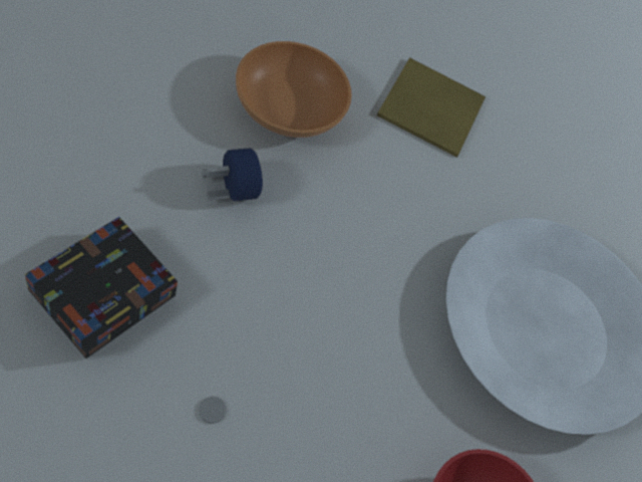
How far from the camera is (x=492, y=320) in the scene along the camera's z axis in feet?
2.077

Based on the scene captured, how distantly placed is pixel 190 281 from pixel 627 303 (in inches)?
14.61

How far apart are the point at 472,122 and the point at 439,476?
0.353m

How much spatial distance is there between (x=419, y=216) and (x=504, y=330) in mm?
123

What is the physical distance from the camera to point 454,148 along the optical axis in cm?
71.7

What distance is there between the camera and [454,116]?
0.737m

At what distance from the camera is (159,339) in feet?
1.853

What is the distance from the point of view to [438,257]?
65.7 cm

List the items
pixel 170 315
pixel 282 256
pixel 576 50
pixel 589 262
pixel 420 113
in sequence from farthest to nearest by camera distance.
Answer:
1. pixel 576 50
2. pixel 420 113
3. pixel 589 262
4. pixel 282 256
5. pixel 170 315

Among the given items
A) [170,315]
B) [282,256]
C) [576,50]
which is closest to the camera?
[170,315]

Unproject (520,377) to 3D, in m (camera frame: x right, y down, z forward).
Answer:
(0.158, 0.108, 0.612)

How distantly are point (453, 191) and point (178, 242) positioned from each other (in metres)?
0.254

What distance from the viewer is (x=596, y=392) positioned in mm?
617

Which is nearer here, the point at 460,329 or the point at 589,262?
the point at 460,329

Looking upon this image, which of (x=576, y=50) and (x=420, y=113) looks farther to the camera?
(x=576, y=50)

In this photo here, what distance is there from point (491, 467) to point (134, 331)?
27.7 centimetres

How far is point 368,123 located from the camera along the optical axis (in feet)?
2.346

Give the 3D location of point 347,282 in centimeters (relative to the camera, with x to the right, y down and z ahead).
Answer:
(2.2, 3.4, 62.5)

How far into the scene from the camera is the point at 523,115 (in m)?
0.766

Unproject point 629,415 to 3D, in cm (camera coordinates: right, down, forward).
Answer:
(24.0, 13.5, 59.8)

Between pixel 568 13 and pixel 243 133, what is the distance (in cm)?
42.4

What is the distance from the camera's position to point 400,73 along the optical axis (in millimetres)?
749
